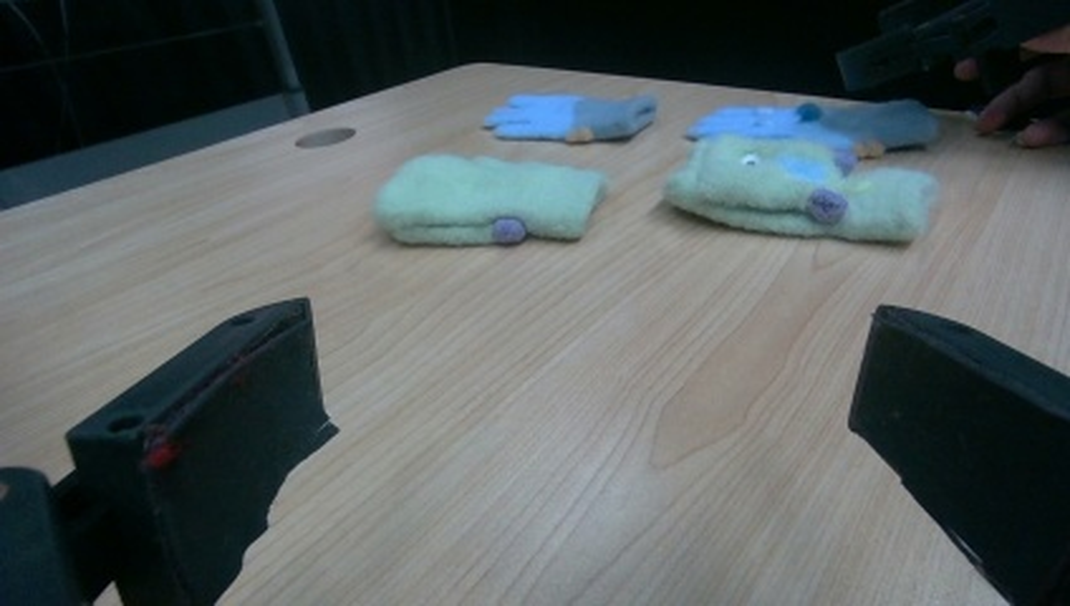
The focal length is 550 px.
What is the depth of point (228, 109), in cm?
144.3
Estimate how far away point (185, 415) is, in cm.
6.1
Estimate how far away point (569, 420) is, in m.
0.175
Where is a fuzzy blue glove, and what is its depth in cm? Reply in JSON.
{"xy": [569, 119], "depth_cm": 39.7}
